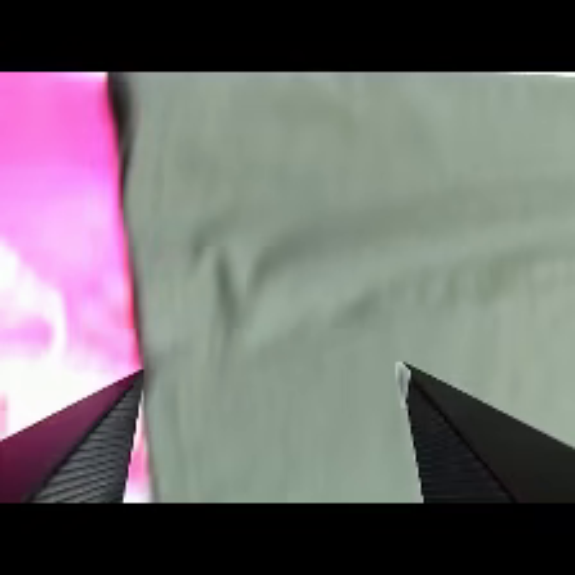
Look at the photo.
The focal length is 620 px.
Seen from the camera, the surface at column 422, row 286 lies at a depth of 0.308 meters.
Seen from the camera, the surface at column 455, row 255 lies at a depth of 0.313 meters.
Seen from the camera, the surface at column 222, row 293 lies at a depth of 0.258 meters.
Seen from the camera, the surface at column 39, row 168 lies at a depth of 0.213 meters.
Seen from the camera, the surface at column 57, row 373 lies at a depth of 0.234 meters.
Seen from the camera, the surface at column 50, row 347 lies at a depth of 0.230 meters.
